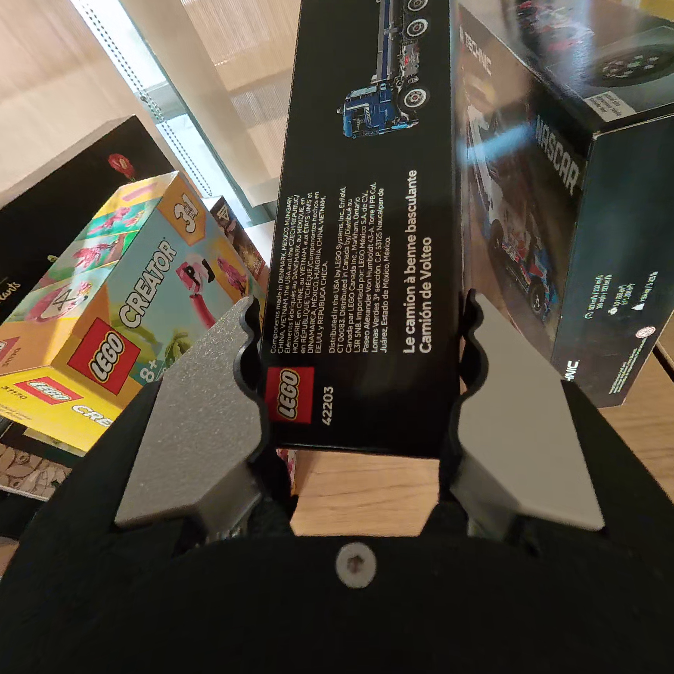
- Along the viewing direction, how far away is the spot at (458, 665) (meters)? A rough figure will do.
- 0.04 meters
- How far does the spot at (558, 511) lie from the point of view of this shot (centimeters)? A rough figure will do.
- 6 centimeters
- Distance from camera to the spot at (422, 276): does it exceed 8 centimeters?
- Yes
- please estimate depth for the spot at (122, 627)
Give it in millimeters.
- 47 millimeters
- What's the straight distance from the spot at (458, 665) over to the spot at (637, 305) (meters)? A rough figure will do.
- 0.24 meters
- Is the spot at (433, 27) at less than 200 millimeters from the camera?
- Yes
